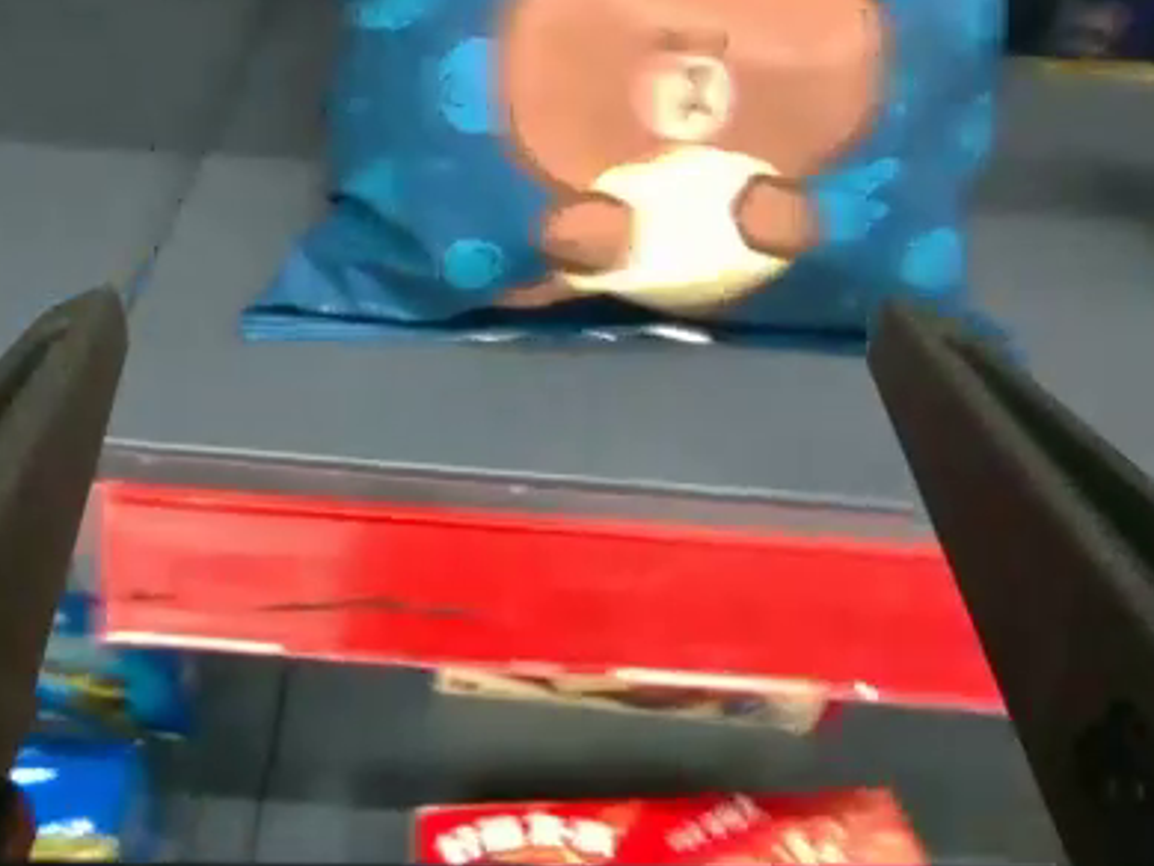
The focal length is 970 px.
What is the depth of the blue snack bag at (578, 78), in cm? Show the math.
Actual size ~ 16.5 cm
Edges: (336, 78), (998, 78)
Size in pixels = 998 - 336 = 662 px
Distance = focal length * actual size / size in pixels = 970 * 16.5 / 662 = 24.2 cm
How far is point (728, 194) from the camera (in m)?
0.234
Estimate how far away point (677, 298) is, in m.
0.246
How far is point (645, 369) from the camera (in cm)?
26.5
